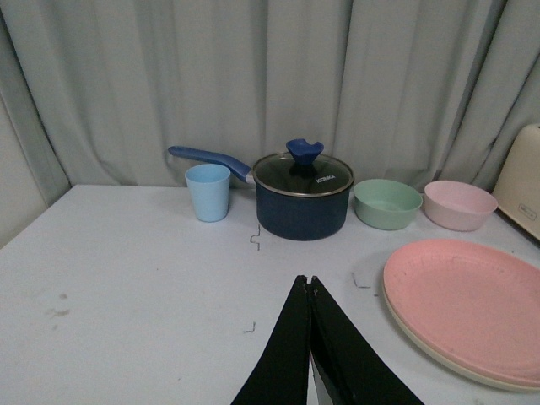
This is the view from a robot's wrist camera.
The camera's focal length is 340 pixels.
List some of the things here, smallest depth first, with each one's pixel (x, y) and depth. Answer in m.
pink plate: [474, 308], 0.420 m
dark blue saucepan: [306, 178], 0.532 m
blue cup: [207, 184], 0.543 m
cream toaster: [516, 191], 0.585 m
pink bowl: [451, 205], 0.644 m
green bowl: [380, 203], 0.647 m

